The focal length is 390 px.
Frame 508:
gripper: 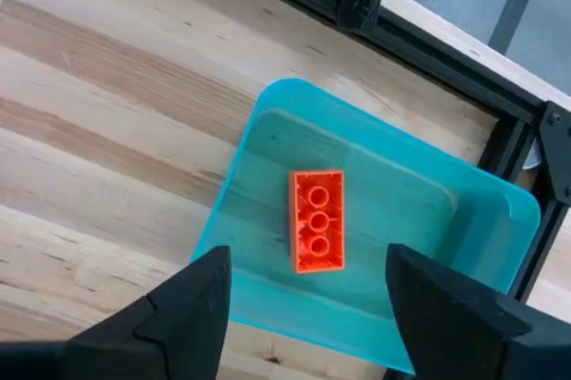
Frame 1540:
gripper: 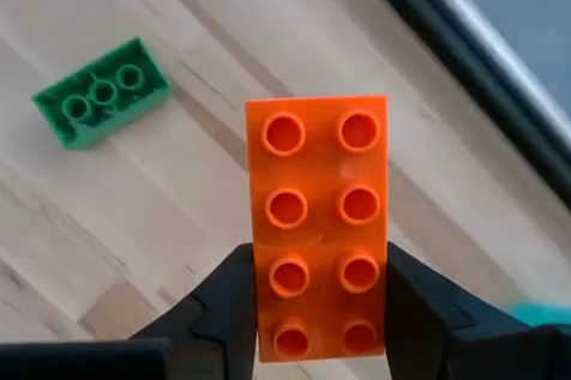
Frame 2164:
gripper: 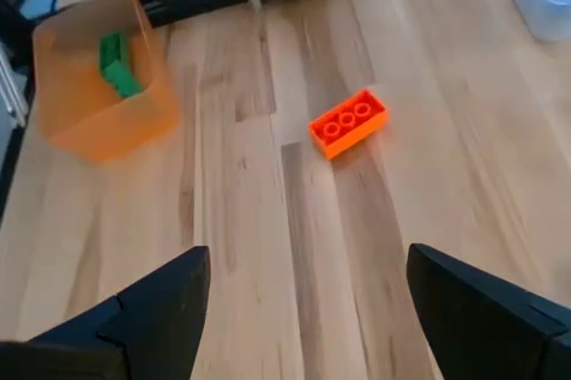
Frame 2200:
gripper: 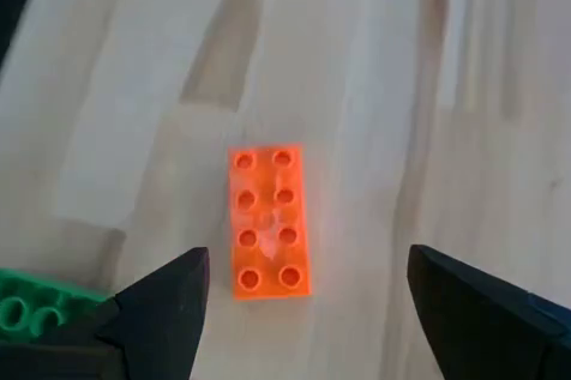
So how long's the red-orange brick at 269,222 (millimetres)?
62 millimetres
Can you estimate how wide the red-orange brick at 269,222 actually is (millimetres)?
32 millimetres
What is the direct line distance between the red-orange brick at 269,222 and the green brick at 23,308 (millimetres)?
107 millimetres
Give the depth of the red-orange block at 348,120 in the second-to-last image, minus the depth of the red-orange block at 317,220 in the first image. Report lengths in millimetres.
85 millimetres
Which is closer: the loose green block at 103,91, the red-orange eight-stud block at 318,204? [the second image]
The red-orange eight-stud block
